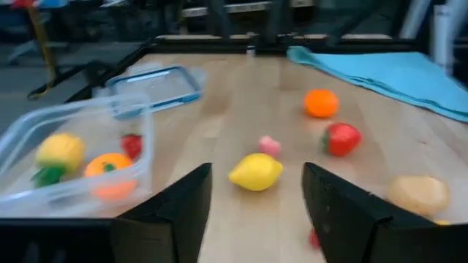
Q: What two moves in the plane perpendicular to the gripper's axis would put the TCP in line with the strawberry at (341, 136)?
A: 4.9 inches right; 2.0 inches down
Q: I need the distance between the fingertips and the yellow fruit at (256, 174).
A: 6.2 inches
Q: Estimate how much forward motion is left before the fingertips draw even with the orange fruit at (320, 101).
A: 11.2 inches
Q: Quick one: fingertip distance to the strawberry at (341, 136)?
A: 9.1 inches
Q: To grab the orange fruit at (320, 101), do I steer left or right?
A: Right
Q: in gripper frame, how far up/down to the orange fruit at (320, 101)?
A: 1.0 inches down
